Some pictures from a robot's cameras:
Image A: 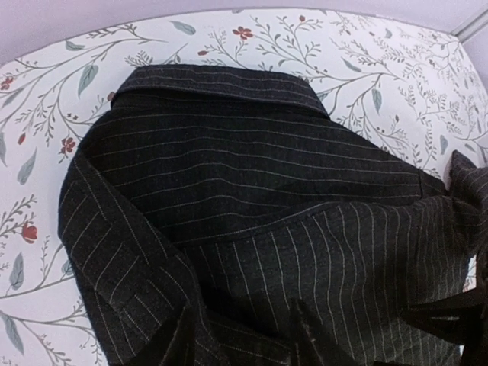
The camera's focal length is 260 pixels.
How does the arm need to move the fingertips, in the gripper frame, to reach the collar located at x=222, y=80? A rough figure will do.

The TCP reaches the collar located at x=222, y=80 after a tool-frame translation of 2 cm to the left, 7 cm up and 13 cm forward.

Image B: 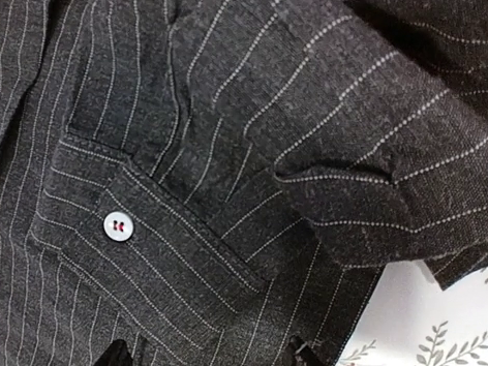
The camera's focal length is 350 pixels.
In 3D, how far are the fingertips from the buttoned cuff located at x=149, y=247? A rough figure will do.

The distance separating the buttoned cuff located at x=149, y=247 from the fingertips is 5 cm.

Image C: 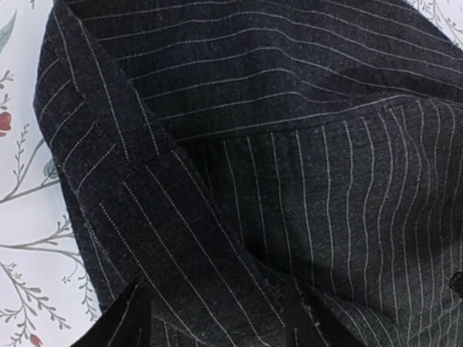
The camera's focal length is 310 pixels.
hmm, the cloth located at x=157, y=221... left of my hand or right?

Relative to my fingers, the cloth located at x=157, y=221 is on my left.

